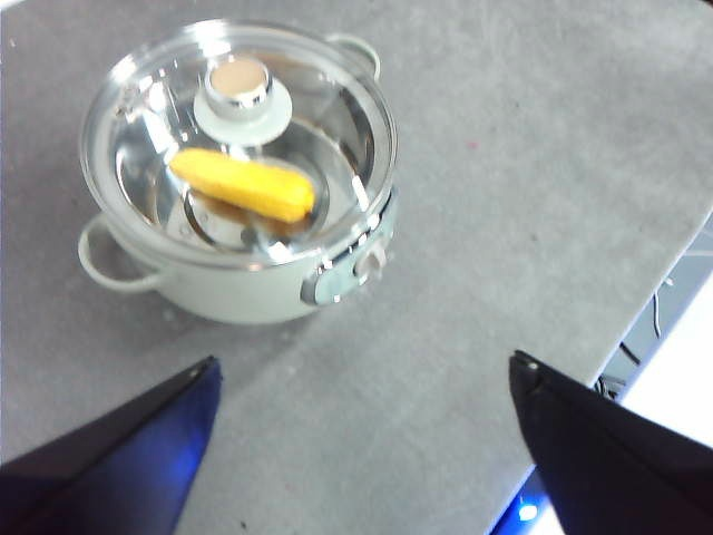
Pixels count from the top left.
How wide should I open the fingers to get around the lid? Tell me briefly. roughly 24 cm
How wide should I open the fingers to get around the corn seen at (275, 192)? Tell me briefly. roughly 4 cm
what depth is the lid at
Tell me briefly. About 37 cm.
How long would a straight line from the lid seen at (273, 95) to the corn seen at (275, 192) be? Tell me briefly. roughly 8 cm
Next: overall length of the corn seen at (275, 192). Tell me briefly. 13 cm, roughly.
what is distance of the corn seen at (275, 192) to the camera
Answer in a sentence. It's 43 cm away.
